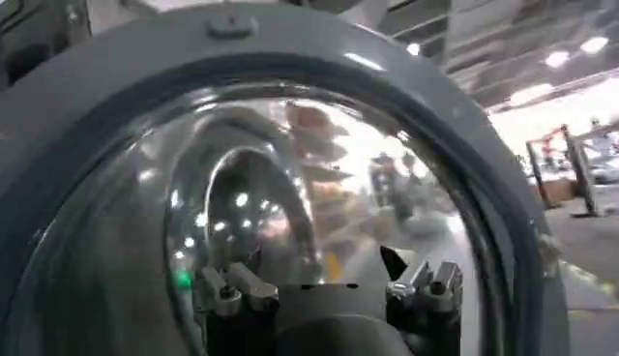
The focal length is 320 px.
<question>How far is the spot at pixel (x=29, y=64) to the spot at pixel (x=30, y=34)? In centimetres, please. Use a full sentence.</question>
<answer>The spot at pixel (x=30, y=34) lies at a distance from the spot at pixel (x=29, y=64) of about 4.3 centimetres.</answer>
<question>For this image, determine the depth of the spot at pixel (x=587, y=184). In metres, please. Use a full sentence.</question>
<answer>In this image, the depth of the spot at pixel (x=587, y=184) is roughly 3.147 metres.</answer>
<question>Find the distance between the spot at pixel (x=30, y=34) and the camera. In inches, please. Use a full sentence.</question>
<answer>The spot at pixel (x=30, y=34) lies at roughly 15.6 inches from the camera.</answer>
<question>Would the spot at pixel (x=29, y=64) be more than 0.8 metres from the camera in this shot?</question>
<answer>No.</answer>
